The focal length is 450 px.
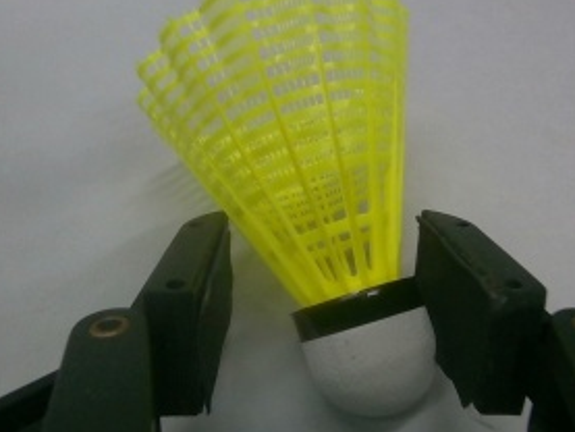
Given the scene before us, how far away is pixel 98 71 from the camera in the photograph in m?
0.142

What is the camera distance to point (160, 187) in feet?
0.407

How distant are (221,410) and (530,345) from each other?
65mm

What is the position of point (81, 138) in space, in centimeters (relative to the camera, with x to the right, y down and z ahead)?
(-6.0, -2.3, 13.0)

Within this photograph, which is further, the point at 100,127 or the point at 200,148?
the point at 100,127

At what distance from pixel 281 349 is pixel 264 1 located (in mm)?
74

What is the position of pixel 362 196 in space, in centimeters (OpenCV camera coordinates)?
(1.3, -0.3, 8.0)

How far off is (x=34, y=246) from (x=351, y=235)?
8.3 cm

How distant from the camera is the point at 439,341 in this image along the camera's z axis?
0.256 ft

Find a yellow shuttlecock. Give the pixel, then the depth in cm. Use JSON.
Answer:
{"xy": [312, 179], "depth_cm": 7.9}

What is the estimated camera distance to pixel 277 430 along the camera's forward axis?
0.319 ft

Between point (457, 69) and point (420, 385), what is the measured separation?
116 millimetres

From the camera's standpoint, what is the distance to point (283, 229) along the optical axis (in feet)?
0.264

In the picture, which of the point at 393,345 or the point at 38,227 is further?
the point at 38,227

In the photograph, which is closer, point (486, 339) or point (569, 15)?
point (486, 339)

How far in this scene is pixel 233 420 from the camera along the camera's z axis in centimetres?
9.8

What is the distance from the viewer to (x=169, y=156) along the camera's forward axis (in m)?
0.129

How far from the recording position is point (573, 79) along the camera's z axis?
0.157 m
